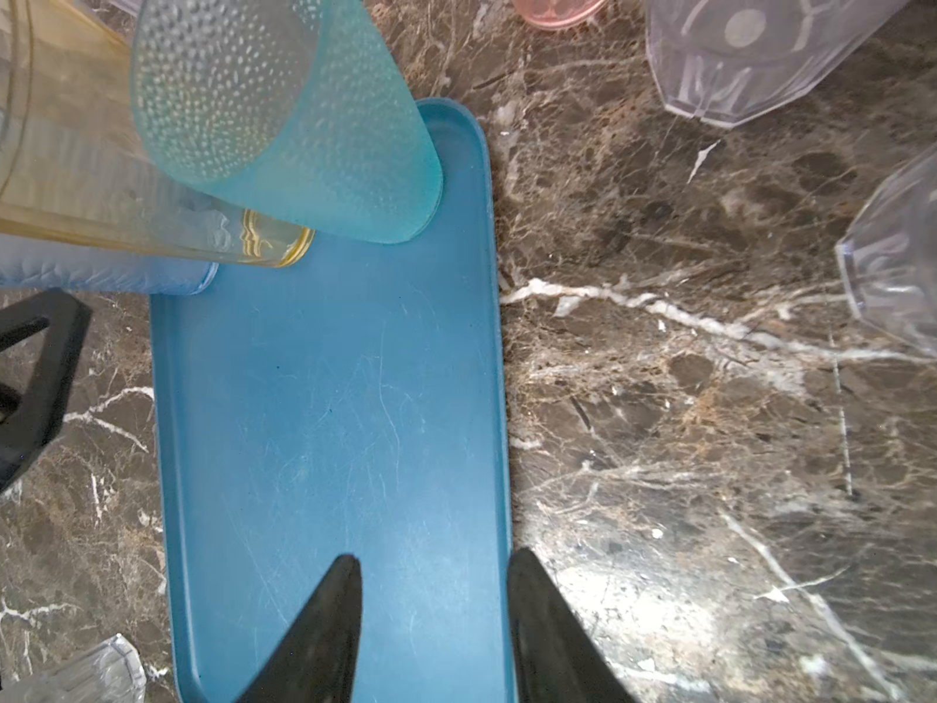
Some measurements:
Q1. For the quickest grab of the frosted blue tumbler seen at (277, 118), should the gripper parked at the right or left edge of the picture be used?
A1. Left.

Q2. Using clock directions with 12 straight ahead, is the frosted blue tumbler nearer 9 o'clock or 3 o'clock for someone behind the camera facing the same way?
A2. 9 o'clock.

